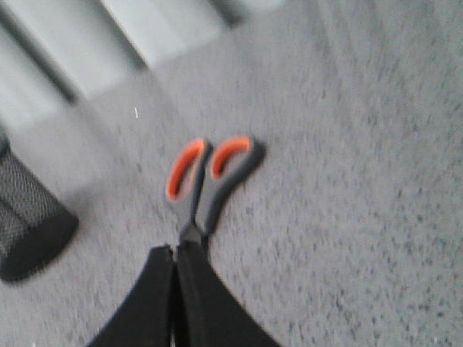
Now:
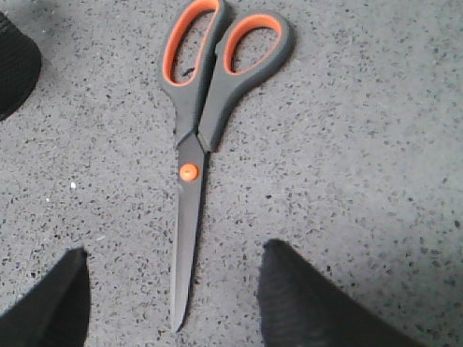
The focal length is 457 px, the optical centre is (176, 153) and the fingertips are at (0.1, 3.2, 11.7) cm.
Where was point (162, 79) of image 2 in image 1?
[166, 201]
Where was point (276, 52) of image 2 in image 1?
[247, 155]
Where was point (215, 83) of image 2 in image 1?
[205, 188]
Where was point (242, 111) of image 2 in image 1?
[231, 202]
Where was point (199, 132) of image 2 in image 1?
[196, 223]
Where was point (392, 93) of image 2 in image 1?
[344, 154]
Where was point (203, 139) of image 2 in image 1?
[200, 226]
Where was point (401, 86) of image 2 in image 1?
[350, 148]
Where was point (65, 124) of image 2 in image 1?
[93, 257]
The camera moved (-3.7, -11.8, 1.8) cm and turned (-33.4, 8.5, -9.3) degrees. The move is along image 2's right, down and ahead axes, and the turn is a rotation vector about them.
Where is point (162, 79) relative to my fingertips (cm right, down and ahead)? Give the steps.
In image 1: (166, 201)
Lens distortion: small
With the camera's turn undone = (166, 201) rotated by (33.4, -8.5, 9.3) degrees = (106, -94)
Shift in y = -94 - 79 = -173 px
Pixels from centre = -94 - 153 = -247 px
Depth = (focal length · move down - pixels from centre · move ahead) / shift = (457 · (-11.8) - (-247) · 1.8) / (-173) = (-5392.6 - (-444.6)) / (-173) = -4948 / (-173) = 28.6 cm
Right of the camera = (x - centre x) · depth / focal length = (162 - 176) · 28.6 / 457 = -0.9 cm
Down from the camera = (y - centre y) · depth / focal length = (79 - 153) · 28.6 / 457 = -4.6 cm
Offset = (right, down, depth) - fingertips = (-0.9, -4.6, 28.6) - (0.1, 3.2, 11.7) = (-1.0, -7.8, 16.9) cm
Would the fingertips close on that exact spot? no
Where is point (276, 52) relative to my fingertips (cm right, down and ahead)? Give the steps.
In image 1: (247, 155)
Lens distortion: small
With the camera's turn undone = (247, 155) rotated by (33.4, -8.5, 9.3) degrees = (207, -134)
Shift in y = -134 - 52 = -186 px
Pixels from centre = -134 - 153 = -287 px
Depth = (focal length · move down - pixels from centre · move ahead) / shift = (457 · (-11.8) - (-287) · 1.8) / (-186) = (-5392.6 - (-516.6)) / (-186) = -4876 / (-186) = 26.2 cm
Right of the camera = (x - centre x) · depth / focal length = (276 - 176) · 26.2 / 457 = 5.7 cm
Down from the camera = (y - centre y) · depth / focal length = (52 - 153) · 26.2 / 457 = -5.8 cm
Offset = (right, down, depth) - fingertips = (5.7, -5.8, 26.2) - (0.1, 3.2, 11.7) = (5.6, -9.0, 14.5) cm
Would the fingertips close on that exact spot? no
